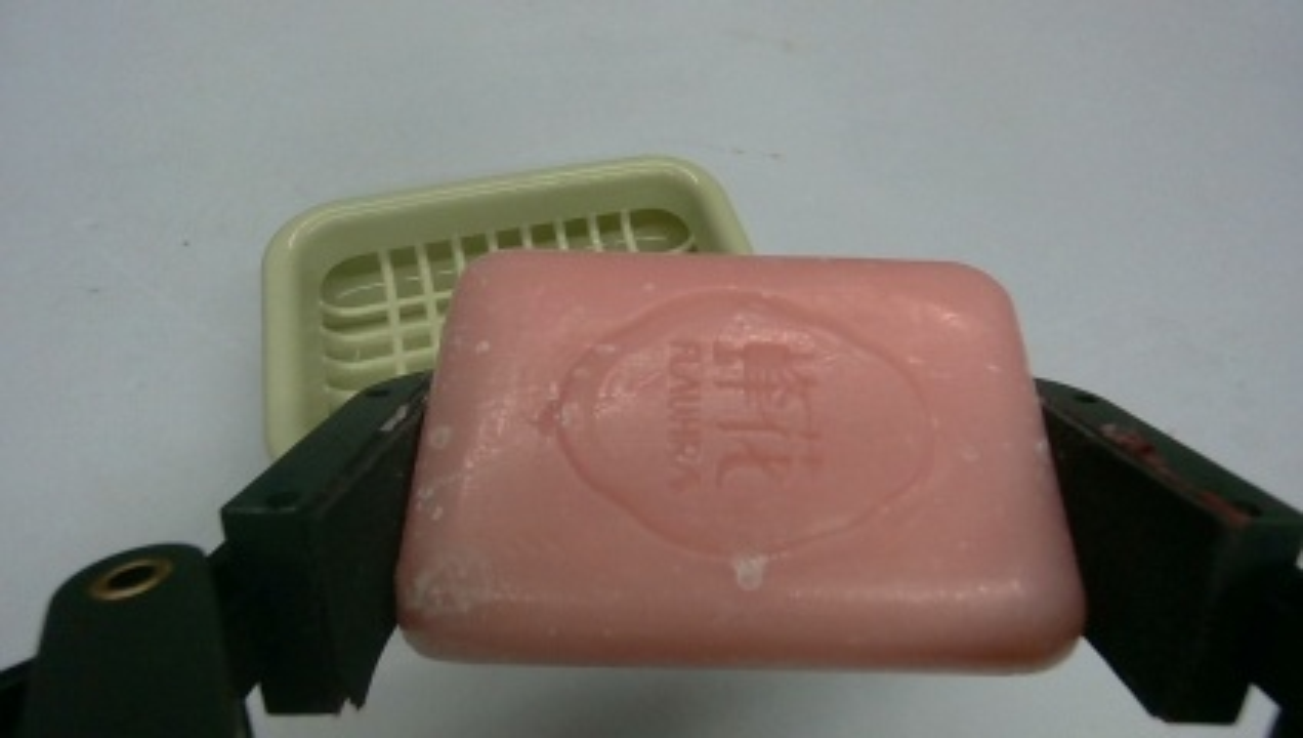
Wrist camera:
The pink soap @ (739, 462) — real length? Answer: Roughly 7.3 centimetres
The pink soap @ (739, 462): how wide? Answer: Roughly 4.8 centimetres
which is deeper the yellow soap dish @ (364, 278) or the pink soap @ (739, 462) Answer: The yellow soap dish
